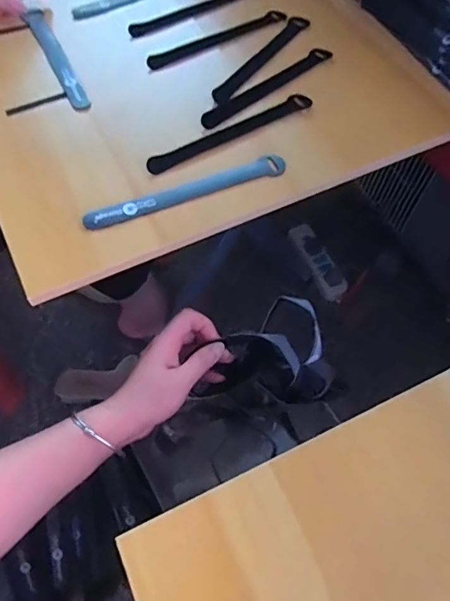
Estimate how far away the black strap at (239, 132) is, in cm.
49.6
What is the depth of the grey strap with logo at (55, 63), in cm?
54.8
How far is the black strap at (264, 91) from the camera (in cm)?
54.0
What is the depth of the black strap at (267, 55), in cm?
57.2
